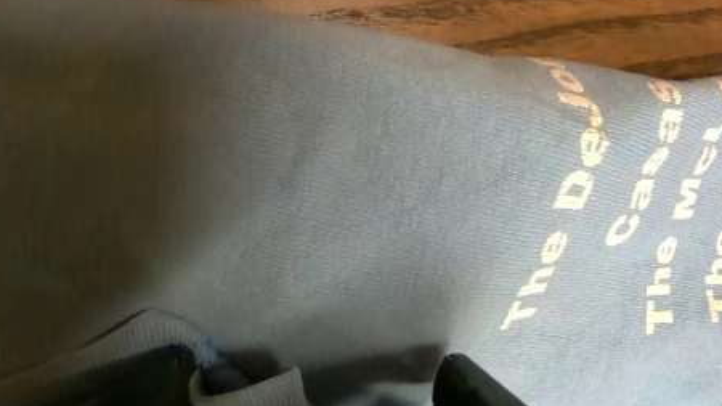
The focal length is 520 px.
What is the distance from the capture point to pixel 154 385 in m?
0.075

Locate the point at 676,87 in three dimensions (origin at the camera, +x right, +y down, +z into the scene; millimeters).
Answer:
(61, -23, 105)

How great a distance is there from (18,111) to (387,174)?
5.5 cm

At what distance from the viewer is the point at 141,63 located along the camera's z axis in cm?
7.3

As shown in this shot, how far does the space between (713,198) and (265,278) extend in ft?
0.328

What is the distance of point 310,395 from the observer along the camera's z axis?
97mm

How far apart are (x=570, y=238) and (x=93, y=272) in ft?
0.274

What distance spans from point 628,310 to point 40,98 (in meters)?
0.120

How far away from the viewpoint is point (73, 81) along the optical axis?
0.233 ft

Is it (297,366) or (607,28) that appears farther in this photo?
(607,28)

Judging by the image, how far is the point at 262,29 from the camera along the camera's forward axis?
3.01 inches

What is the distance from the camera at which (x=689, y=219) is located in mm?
119

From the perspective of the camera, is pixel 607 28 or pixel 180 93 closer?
pixel 180 93

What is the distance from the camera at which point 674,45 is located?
127 millimetres

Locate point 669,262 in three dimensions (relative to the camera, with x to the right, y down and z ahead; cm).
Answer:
(6.8, 1.3, 12.0)

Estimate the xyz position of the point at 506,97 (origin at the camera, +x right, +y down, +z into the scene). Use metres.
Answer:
(0.024, -0.018, 0.089)

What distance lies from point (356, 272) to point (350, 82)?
0.031m

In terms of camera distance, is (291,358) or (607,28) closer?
(291,358)

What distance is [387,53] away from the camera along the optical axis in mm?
83

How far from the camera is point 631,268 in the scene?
0.377 ft

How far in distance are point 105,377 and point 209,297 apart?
0.021 metres
